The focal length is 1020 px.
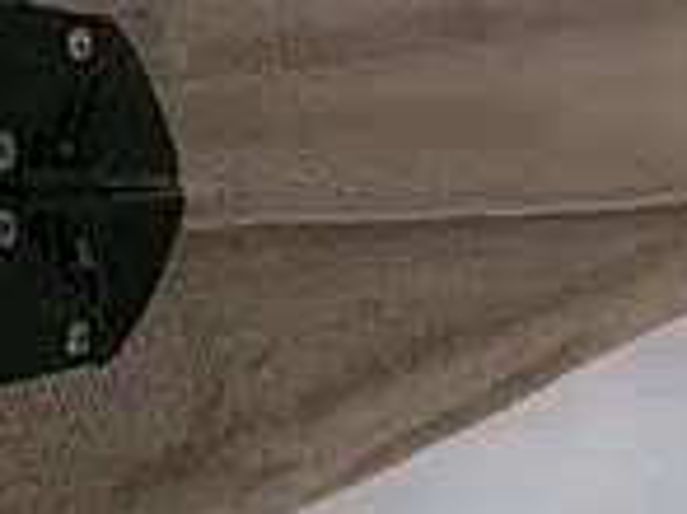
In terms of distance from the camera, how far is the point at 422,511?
1.044ft

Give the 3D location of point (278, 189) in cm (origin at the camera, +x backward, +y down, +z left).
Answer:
(-26.6, -1.8, 1.6)

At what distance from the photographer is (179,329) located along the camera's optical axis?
0.860 ft

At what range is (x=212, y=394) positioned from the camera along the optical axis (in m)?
0.270

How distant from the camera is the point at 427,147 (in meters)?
0.285

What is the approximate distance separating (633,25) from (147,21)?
156 mm

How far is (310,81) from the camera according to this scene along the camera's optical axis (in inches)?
10.45

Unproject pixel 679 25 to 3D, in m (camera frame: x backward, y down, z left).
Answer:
(-0.323, -0.078, -0.113)

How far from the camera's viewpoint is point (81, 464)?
0.257 metres

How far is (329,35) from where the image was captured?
0.873ft

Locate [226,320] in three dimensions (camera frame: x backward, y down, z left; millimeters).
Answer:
(-267, 15, 28)

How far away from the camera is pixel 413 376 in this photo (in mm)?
295

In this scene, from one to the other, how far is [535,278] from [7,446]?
0.153 metres

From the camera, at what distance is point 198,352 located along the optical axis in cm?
26.6
